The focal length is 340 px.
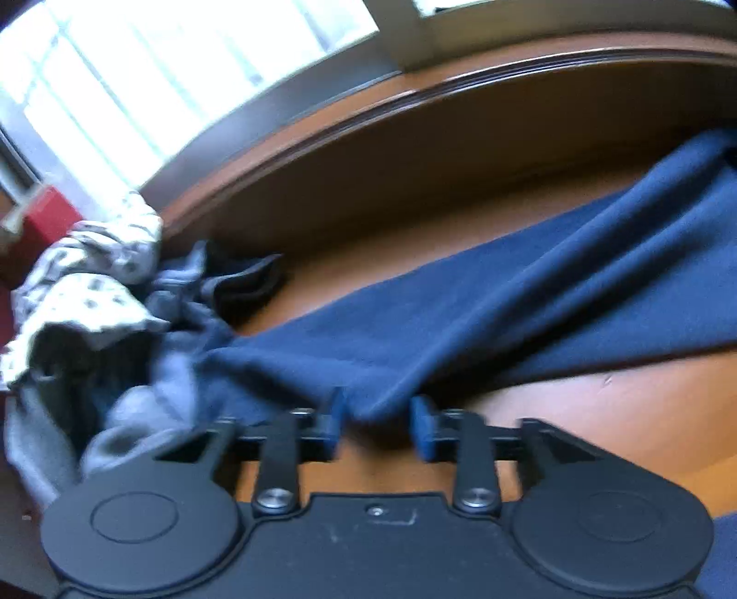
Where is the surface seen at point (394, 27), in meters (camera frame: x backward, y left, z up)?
(-0.233, -0.017, 0.257)

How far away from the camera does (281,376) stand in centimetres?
18.3

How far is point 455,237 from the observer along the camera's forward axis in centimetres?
23.4

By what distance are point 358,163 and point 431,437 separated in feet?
0.693

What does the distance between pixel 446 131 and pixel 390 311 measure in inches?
5.29

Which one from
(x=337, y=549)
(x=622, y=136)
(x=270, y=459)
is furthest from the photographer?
(x=622, y=136)

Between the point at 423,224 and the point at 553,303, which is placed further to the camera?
the point at 423,224

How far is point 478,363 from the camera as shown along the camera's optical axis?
0.497 feet

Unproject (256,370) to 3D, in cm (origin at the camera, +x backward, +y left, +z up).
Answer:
(-19.7, 7.3, -3.8)

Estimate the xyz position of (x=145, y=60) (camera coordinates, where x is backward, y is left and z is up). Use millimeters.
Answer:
(-306, 334, 358)

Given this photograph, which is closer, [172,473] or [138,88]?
[172,473]

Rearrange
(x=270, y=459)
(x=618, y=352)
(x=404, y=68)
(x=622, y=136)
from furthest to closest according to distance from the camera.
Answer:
(x=404, y=68), (x=622, y=136), (x=618, y=352), (x=270, y=459)

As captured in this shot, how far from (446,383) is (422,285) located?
0.245ft

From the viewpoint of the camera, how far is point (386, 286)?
8.64 inches

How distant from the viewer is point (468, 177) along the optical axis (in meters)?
0.243

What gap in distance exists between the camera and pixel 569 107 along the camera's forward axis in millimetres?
184

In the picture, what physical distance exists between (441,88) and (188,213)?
0.857 ft

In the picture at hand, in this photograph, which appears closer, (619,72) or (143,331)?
(619,72)

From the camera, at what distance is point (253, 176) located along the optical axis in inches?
10.23

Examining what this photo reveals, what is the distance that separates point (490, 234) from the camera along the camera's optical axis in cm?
21.9

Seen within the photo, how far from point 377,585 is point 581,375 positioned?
0.141 metres

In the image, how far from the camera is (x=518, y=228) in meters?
0.211

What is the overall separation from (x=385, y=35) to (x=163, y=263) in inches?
13.01
